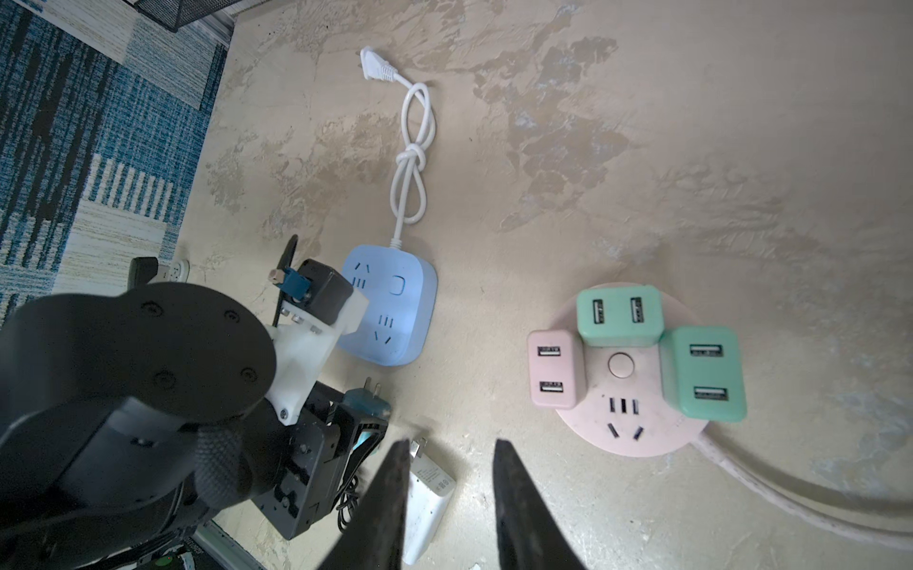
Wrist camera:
Is the pink plug at pixel x=556, y=347 rightward of where the gripper currently is? Reply YES or NO.
YES

On which side, left or right, of the fingers is the round pink power strip at pixel x=623, y=418?
Confirmed: right.

The gripper tips — how far from the white plug at pixel x=432, y=485 in m?
About 0.184 metres straight-line.

My fingers vs the teal plug at pixel x=699, y=351: how far apart, left to right in m?
0.116 metres to the right to line up with the teal plug at pixel x=699, y=351.

Along the gripper's forward direction, how far do the fingertips have left to the round pink power strip at pixel x=623, y=418 in m?
0.081 metres along the approach axis.

left shift needed to align gripper with the square blue power strip at pixel x=394, y=278? Reply YES or NO.
YES

